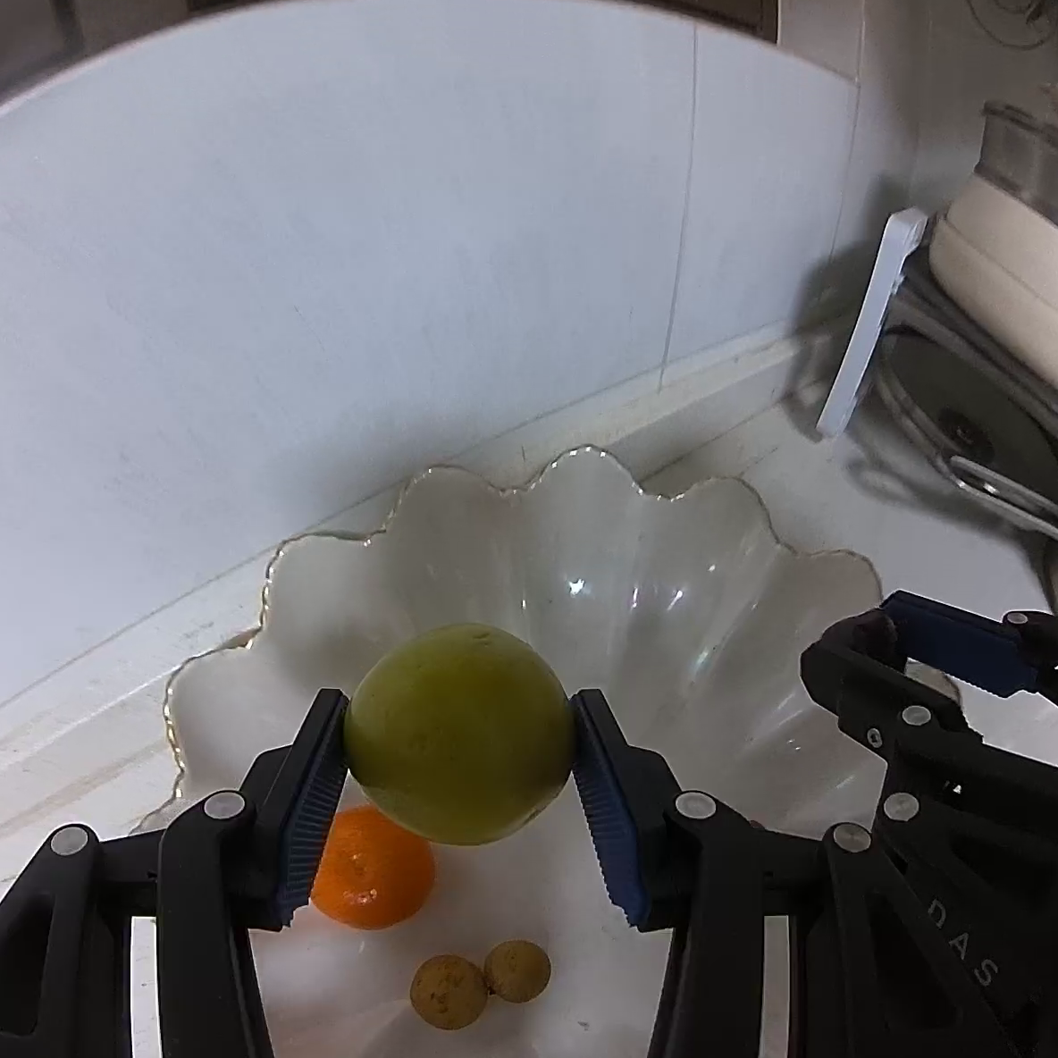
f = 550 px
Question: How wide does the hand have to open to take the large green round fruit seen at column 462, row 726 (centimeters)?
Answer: Approx. 4.3 centimeters

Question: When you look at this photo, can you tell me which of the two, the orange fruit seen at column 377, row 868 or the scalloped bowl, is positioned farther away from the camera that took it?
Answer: The scalloped bowl

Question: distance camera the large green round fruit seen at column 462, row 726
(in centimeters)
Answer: Approx. 9.4 centimeters

